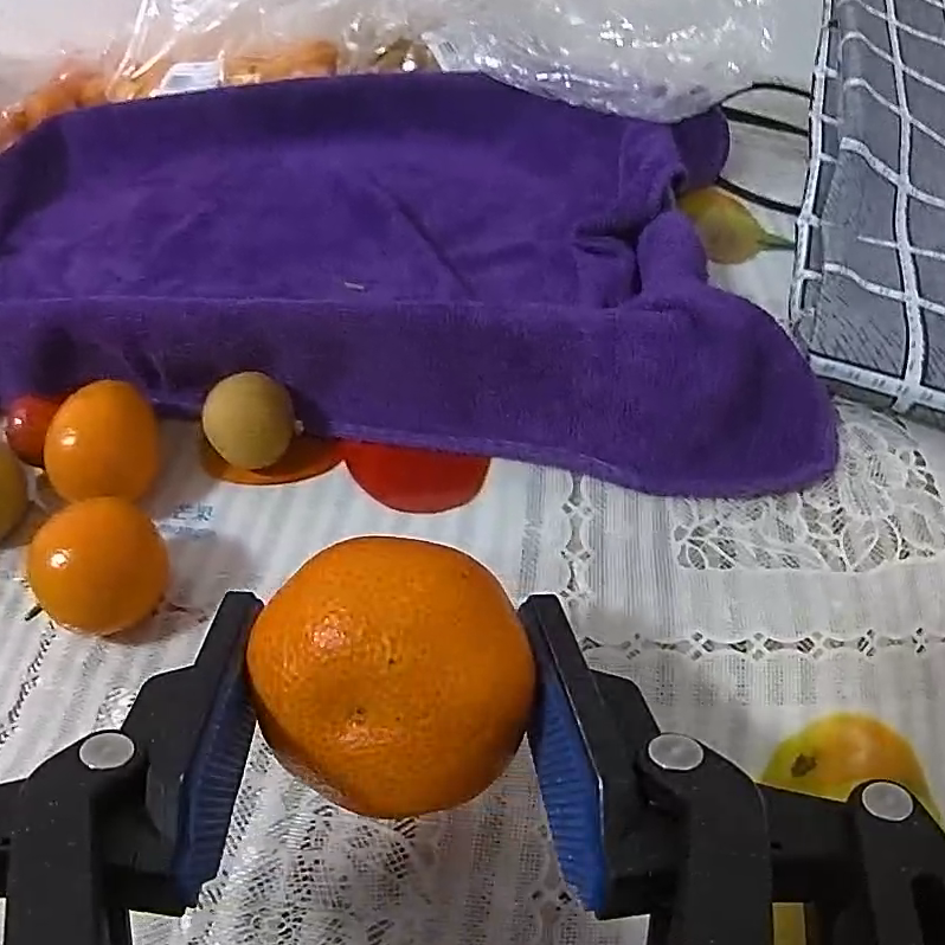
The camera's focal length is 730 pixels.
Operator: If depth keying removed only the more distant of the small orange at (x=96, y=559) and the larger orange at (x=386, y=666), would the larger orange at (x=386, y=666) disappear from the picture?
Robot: no
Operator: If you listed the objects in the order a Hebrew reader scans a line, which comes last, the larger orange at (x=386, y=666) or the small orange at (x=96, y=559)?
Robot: the small orange
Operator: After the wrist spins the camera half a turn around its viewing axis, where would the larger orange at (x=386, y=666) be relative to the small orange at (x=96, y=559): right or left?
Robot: left
